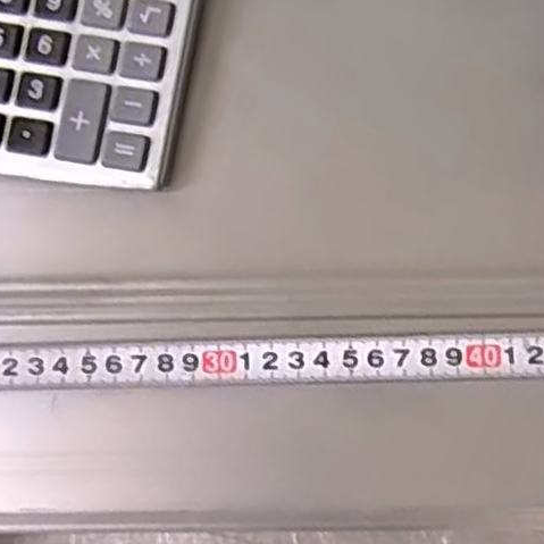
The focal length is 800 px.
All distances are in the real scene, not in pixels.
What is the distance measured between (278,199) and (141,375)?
10.9 centimetres

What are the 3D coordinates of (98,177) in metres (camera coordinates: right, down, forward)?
(-0.077, -0.042, 0.353)

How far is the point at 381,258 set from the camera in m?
0.368

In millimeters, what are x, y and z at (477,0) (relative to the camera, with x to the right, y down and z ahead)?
(96, -128, 379)

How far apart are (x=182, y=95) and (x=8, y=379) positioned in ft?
0.491

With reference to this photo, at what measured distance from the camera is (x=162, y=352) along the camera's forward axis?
30.5 centimetres

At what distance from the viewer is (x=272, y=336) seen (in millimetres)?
306

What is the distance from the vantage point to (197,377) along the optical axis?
0.996 ft

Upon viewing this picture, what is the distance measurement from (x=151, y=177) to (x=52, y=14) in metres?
0.087

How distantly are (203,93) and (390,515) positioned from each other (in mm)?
204

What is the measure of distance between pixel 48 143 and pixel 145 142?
0.043 m

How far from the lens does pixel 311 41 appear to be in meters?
0.375

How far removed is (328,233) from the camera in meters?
0.368

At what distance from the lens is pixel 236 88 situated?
370 mm

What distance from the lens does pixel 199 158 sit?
1.204 ft

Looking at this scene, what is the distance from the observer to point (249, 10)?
0.379m

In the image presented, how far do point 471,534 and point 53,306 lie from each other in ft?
0.720

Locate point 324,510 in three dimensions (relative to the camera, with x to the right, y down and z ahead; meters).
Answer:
(0.020, 0.093, 0.311)
